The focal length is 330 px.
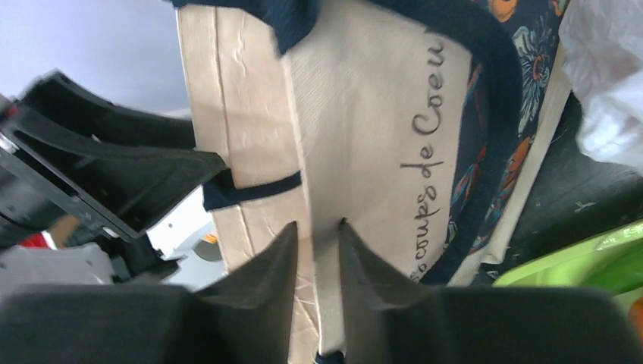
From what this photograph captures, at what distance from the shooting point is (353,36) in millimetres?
122

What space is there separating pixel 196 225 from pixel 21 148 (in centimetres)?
25.8

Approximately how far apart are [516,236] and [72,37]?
633 mm

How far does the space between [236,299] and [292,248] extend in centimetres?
5.4

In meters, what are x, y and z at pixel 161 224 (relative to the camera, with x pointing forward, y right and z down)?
(0.429, -0.211, 0.052)

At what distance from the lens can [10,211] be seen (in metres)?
0.209

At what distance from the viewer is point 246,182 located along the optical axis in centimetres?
29.8

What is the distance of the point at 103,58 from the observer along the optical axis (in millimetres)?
514

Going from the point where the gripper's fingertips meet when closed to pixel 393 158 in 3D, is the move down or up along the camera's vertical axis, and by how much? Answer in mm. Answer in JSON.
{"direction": "up", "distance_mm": 30}

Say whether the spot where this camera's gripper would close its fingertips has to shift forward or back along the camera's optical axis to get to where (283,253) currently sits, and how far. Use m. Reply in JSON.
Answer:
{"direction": "back", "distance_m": 0.046}

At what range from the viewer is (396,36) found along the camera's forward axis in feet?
0.429

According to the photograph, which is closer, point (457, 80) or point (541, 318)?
point (541, 318)

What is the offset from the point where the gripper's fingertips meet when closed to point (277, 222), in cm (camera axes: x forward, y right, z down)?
(15.7, -3.3, 1.7)

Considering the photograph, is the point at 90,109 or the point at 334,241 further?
the point at 90,109

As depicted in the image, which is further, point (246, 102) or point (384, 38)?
point (246, 102)

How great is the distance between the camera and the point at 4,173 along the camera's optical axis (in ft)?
0.666

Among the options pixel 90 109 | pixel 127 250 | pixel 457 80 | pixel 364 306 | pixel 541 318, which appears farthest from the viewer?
pixel 127 250

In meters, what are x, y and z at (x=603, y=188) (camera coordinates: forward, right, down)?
(0.275, 0.238, 0.003)

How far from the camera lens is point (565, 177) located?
29.4 cm

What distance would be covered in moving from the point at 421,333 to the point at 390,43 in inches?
4.67

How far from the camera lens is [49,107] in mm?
230

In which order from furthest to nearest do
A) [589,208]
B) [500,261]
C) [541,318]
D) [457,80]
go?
[500,261]
[589,208]
[457,80]
[541,318]

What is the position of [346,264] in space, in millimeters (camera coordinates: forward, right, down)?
(110, 8, 26)

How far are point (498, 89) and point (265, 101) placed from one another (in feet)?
0.569

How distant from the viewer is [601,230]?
28.5cm

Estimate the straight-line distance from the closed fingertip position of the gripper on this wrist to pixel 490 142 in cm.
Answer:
12.0

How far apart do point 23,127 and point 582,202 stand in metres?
0.409
